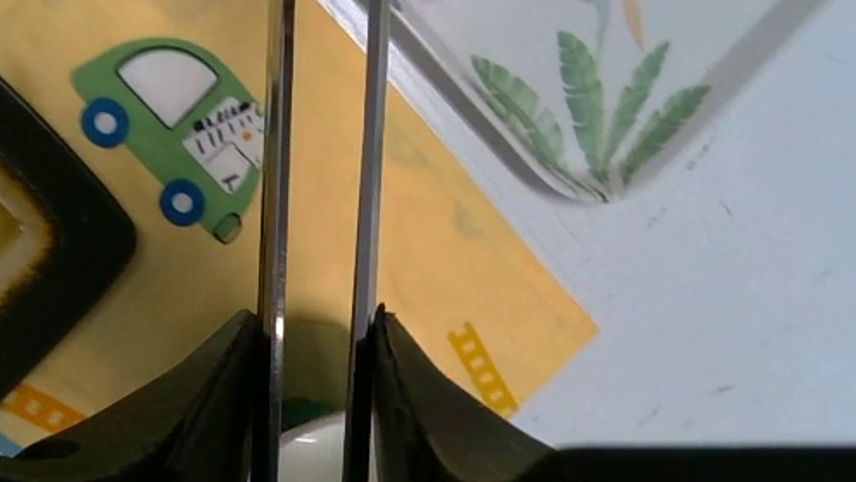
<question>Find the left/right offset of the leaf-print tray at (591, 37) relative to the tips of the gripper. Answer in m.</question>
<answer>right 0.112</answer>
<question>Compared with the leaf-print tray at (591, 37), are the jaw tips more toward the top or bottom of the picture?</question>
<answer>bottom</answer>
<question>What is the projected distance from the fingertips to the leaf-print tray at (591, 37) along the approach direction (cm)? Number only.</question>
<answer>17.4</answer>
